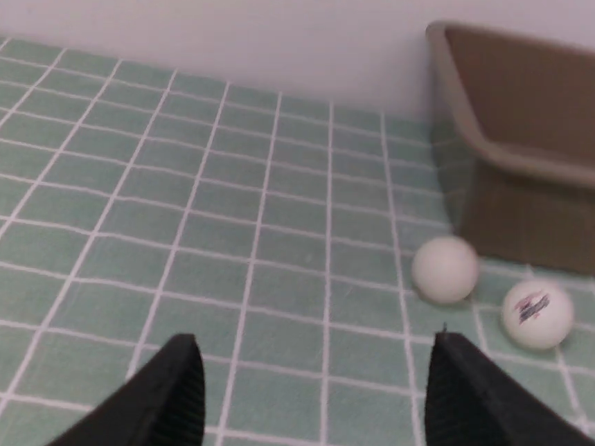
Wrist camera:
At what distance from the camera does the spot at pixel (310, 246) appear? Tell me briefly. Approximately 41.5 cm.
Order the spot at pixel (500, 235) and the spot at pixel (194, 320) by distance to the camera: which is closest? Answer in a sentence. It's the spot at pixel (194, 320).
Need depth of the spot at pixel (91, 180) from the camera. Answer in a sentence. The depth is 42.0 cm.
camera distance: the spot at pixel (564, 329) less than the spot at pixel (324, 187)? yes
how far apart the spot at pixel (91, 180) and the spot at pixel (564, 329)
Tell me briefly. About 31.3 cm.
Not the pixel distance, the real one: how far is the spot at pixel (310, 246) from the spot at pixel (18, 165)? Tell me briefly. Looks like 20.0 cm.
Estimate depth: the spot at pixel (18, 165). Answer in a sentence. I'd estimate 41.6 cm.
